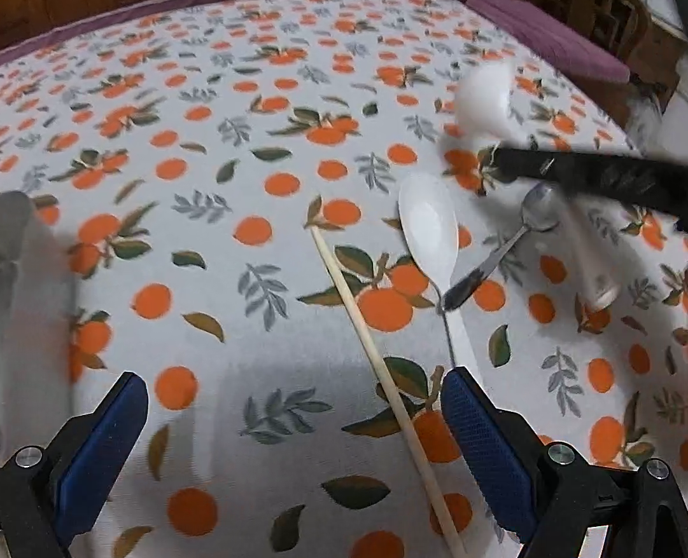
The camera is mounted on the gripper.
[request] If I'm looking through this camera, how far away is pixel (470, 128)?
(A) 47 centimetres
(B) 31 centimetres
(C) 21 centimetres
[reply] (C) 21 centimetres
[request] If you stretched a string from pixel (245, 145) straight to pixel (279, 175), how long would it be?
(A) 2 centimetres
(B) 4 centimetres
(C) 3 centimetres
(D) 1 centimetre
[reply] (B) 4 centimetres
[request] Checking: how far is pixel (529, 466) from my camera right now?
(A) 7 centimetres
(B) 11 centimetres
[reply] (A) 7 centimetres
